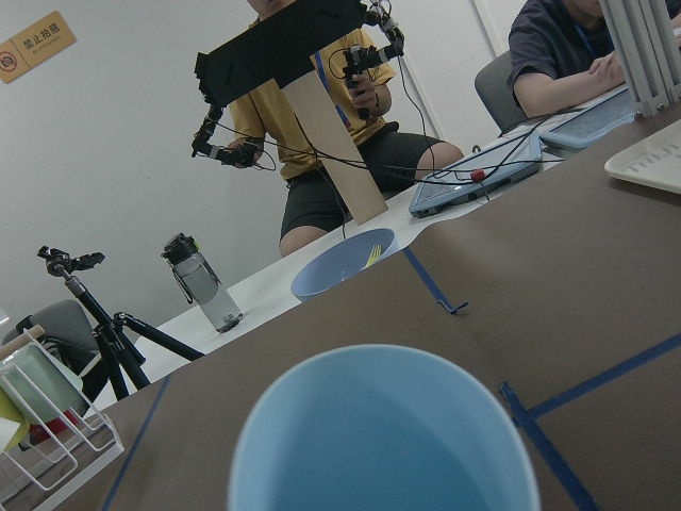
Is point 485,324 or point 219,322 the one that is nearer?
point 485,324

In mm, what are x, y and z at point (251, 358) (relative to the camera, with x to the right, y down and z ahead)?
(-104, 116, 576)

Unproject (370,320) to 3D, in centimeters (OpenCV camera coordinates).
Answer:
(3.3, 6.9, 54.2)

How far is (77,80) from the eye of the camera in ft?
7.248

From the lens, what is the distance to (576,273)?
46.8 cm

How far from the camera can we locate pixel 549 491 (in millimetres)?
274

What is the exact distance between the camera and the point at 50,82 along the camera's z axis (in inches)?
86.26

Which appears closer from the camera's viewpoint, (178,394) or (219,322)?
(178,394)

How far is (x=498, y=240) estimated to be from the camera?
60.4cm

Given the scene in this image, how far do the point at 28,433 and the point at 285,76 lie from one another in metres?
0.915

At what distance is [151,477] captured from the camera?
43.5 cm

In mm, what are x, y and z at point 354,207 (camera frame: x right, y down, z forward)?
(36, -134, 1289)

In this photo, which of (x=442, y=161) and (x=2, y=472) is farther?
(x=442, y=161)

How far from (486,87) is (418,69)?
0.842 metres

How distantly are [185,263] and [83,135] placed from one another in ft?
5.301

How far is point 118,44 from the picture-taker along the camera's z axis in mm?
2207

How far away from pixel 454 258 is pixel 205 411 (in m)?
0.334

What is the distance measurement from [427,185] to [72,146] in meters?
1.810

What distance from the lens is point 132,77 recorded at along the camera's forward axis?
225.1cm

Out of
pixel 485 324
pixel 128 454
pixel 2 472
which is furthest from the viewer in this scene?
pixel 2 472

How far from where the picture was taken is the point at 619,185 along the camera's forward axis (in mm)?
611

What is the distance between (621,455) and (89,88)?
8.193 feet

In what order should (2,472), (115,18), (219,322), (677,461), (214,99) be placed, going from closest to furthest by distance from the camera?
(677,461) → (2,472) → (219,322) → (214,99) → (115,18)
